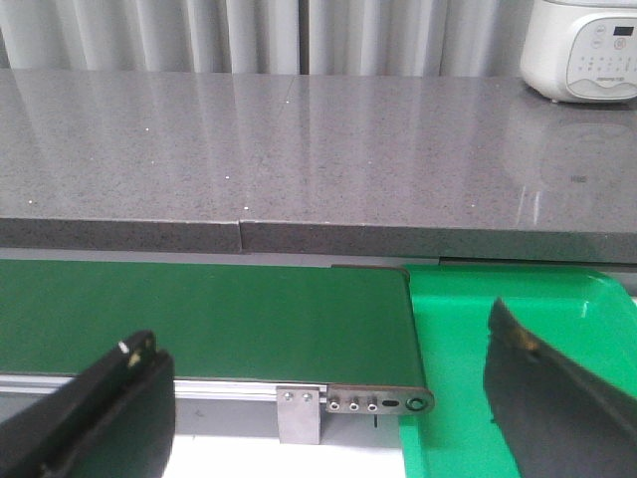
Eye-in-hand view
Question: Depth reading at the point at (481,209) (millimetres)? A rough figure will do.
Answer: 559 millimetres

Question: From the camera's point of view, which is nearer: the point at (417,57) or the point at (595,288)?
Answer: the point at (595,288)

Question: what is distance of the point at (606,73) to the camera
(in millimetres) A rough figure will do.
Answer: 822 millimetres

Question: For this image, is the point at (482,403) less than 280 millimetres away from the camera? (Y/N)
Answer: N

